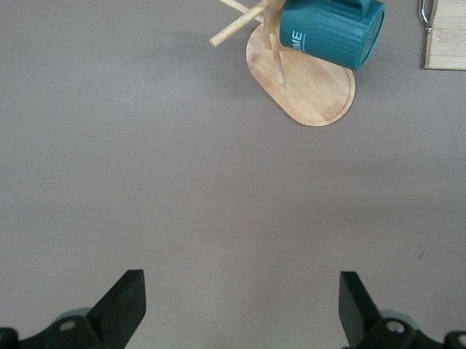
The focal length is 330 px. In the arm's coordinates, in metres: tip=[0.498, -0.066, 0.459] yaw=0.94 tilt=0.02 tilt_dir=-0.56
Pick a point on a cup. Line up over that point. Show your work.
Cup: pixel (333, 22)
Spot straight below the gripper: (257, 172)
Error right in the picture ≈ 0.088 m
Error up in the picture ≈ 0.190 m
Picture right, in the arm's axes = (cos(yaw), sin(yaw)) = (cos(0.94), sin(0.94)) = (0.590, 0.808)
Picture up, in the arm's axes = (-sin(yaw), cos(yaw)) = (-0.808, 0.590)
Move = error right × picture right + error up × picture up = 0.088 × (0.590, 0.808) + 0.190 × (-0.808, 0.590) = (-0.102, 0.183) m
New position = tip + move = (0.498, -0.066) + (-0.102, 0.183) = (0.396, 0.117) m
Distance to move = √((-0.102)² + 0.183²) = 0.210 m
Lined up before moving (within 0.02 m)? 0.210 ≥ 0.02, so no
